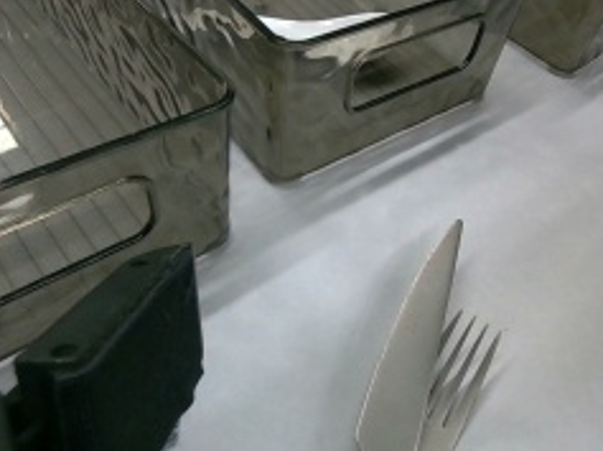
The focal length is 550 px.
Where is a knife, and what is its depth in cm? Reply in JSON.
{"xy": [395, 406], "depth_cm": 18.3}
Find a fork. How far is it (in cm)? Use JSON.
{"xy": [451, 406], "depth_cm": 20.5}
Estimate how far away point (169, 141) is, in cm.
16.8
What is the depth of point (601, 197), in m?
0.289
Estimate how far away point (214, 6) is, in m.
0.222
